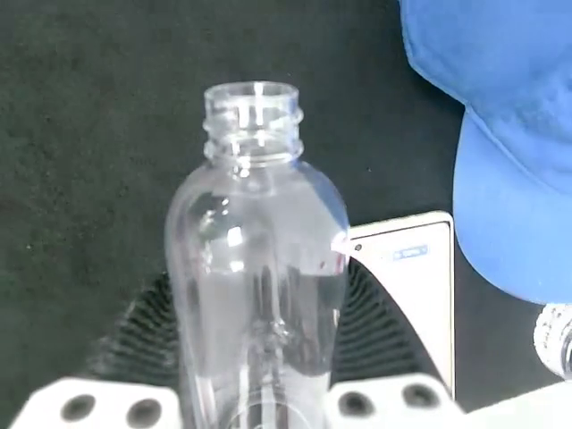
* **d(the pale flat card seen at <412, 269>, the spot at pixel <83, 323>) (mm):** 180
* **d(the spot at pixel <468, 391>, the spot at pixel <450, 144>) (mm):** 164
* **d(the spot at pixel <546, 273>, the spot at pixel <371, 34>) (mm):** 167
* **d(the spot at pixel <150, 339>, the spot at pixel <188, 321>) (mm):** 12
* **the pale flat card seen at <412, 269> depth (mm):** 238
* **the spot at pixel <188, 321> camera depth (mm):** 104
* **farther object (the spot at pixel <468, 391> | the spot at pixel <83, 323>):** spot at pixel <468, 391>
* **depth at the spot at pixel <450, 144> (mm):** 230
